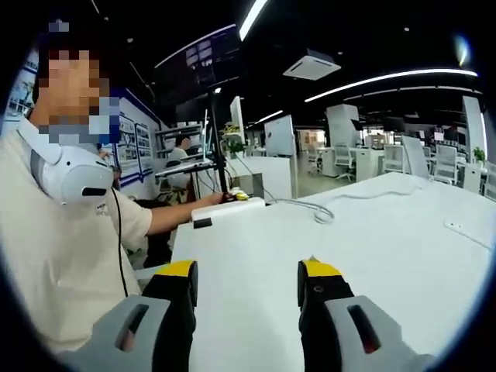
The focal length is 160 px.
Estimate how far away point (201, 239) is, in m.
0.34
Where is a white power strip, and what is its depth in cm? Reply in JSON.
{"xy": [209, 212], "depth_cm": 46.8}
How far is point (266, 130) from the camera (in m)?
2.92
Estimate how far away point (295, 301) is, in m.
0.16
